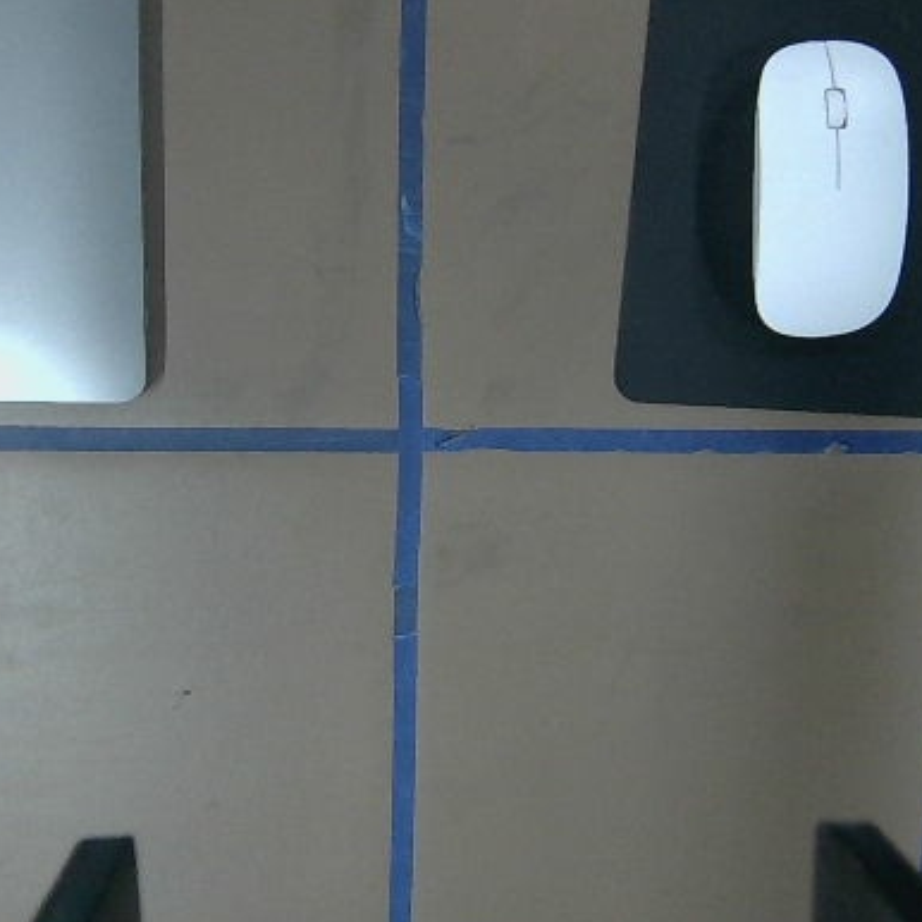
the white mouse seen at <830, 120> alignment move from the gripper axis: 15.3cm right, 15.9cm up
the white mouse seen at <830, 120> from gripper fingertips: 34.8cm
